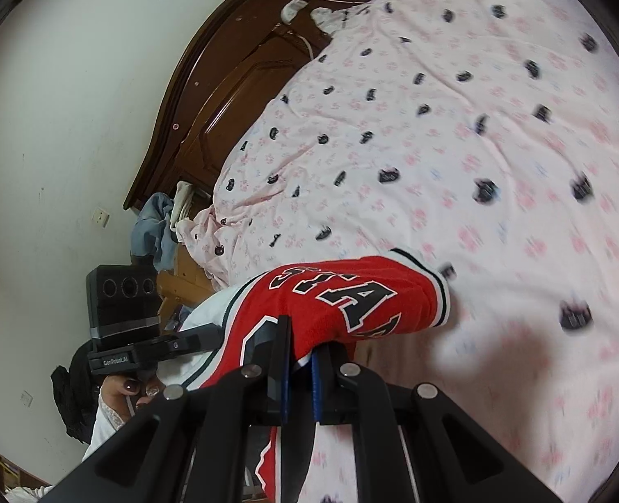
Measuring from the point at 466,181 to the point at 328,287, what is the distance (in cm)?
23.0

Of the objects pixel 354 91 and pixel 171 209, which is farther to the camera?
pixel 171 209

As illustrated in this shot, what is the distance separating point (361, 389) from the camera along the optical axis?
7.0cm

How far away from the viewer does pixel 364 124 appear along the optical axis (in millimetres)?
468

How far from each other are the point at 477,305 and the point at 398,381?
0.330 feet

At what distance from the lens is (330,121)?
54.0 centimetres

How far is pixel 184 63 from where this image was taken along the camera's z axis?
710 mm

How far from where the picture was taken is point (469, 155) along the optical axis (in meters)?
0.25

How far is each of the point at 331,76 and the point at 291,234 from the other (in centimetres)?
42.7

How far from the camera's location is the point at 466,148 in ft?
0.83

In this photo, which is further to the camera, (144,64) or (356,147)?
(144,64)

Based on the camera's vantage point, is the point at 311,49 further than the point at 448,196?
Yes

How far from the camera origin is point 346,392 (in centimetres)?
7.4

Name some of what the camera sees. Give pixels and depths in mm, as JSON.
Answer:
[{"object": "pink bedsheet", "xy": [448, 152], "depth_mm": 275}, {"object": "folded red jersey", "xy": [346, 303], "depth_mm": 106}]

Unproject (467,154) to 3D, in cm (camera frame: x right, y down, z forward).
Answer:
(19.6, -12.0, 25.1)

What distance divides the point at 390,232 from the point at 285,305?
0.21m

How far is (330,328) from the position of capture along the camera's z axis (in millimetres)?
97

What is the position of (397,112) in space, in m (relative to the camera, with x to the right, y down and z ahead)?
(0.165, -0.257, 0.397)
